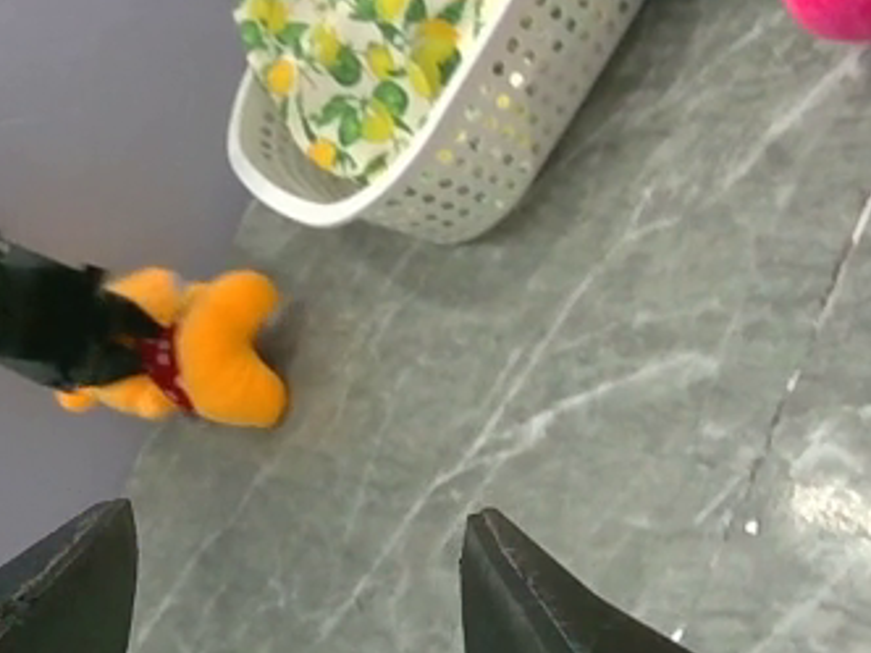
The forward offset of the white lattice basket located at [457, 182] from the gripper's fingertips along the approach axis is 31.9 cm.
Lining my fingers up with the white lattice basket takes a sideways move of 6.4 cm to the right.
